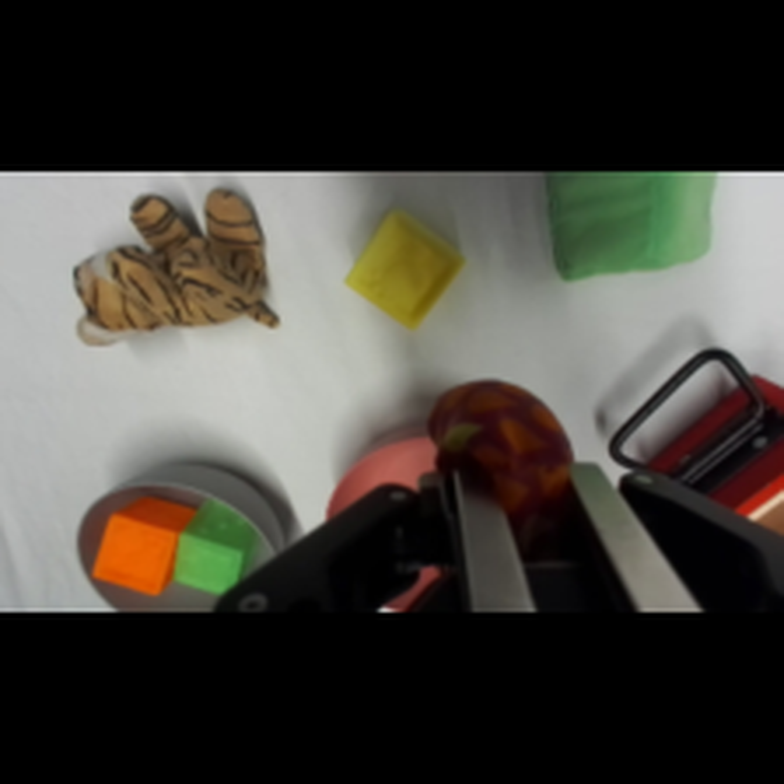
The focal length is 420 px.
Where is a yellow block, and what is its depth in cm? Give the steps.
Location: (407, 267)
Edges: (378, 308), (429, 233)
Size in pixels = √((429 - 378)² + (308 - 233)²) = 91 px
Real size ≈ 5.5 cm
Depth = focal length · real size / size in pixels = 420 · 5.5 / 91 = 25.4 cm
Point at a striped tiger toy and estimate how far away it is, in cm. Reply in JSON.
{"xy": [176, 271], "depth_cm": 24.0}
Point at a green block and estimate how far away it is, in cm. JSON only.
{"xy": [631, 218], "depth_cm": 25.1}
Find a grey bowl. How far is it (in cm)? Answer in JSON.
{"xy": [176, 540], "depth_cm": 35.1}
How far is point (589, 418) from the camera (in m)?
0.345
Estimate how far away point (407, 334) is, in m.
0.330
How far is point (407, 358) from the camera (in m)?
0.338
